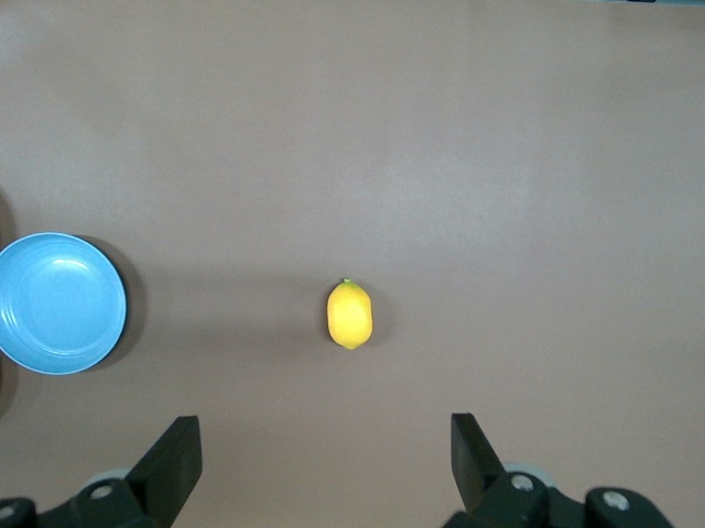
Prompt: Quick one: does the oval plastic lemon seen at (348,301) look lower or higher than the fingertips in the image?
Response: higher

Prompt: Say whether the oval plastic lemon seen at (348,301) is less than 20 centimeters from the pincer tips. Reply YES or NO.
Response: NO

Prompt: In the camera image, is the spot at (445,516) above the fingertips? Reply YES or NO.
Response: NO

